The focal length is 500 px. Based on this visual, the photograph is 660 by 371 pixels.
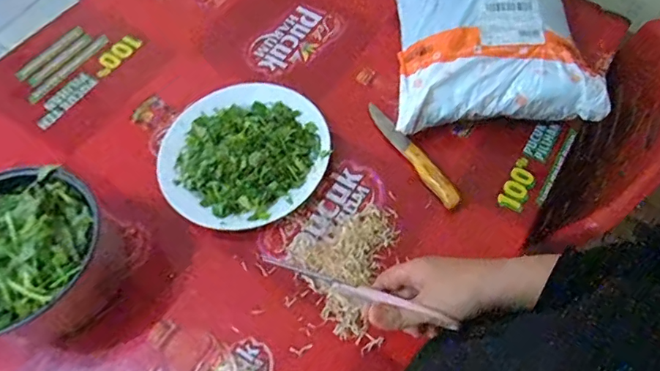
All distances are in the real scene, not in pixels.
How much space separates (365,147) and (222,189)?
198 millimetres

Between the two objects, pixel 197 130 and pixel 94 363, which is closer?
pixel 94 363

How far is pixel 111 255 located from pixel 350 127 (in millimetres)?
341

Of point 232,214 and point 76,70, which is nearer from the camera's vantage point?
point 232,214

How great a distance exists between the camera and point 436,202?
663mm

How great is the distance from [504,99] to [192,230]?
44.3 cm

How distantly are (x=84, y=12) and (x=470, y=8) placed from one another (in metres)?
0.616

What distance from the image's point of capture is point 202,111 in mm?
739

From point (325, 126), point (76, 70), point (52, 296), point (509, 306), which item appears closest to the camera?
point (509, 306)

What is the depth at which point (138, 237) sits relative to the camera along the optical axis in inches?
27.24

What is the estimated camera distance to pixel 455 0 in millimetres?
691

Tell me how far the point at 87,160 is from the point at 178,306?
257mm

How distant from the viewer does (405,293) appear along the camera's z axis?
47.7 centimetres

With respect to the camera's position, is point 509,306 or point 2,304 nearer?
point 509,306

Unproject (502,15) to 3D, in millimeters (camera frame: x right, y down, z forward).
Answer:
(243, -240, 654)

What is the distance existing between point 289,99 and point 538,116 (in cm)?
35.8

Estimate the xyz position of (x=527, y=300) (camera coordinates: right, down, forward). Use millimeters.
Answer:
(166, 96, 403)

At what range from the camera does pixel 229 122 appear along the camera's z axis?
723 millimetres

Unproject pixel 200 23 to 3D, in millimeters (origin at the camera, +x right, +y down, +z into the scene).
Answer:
(-206, -270, 854)

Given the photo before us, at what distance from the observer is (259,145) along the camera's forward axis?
677mm

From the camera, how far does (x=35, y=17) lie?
1.855 meters

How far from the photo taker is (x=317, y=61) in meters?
0.785

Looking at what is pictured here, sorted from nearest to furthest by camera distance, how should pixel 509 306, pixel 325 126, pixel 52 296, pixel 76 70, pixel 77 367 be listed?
pixel 509 306, pixel 52 296, pixel 77 367, pixel 325 126, pixel 76 70
